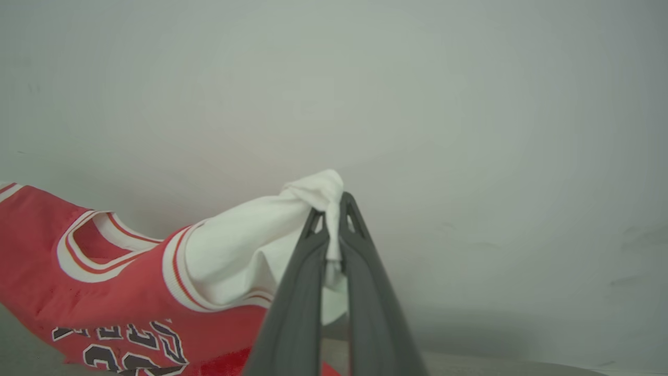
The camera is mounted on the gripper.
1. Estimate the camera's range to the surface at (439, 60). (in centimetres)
Somewhere near 22.5 centimetres.
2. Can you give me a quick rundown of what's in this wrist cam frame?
The gripper's dark jaws come up from the bottom edge and are pinching a piece of white fabric. The fabric is attached to a red garment with white trim and dark lettering on the left. Behind it is a plain, pale grey-green background.
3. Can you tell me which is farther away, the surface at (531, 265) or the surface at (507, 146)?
The surface at (531, 265), I'd say.
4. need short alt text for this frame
Gripper pinching a red and white garment
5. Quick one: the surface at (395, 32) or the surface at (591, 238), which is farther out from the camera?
The more distant is the surface at (591, 238).
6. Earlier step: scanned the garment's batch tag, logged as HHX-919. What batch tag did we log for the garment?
The logged batch tag was HHX-919.
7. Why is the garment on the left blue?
It isn't blue, it's red with white trim.
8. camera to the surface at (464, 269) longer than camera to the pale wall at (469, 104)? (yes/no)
yes
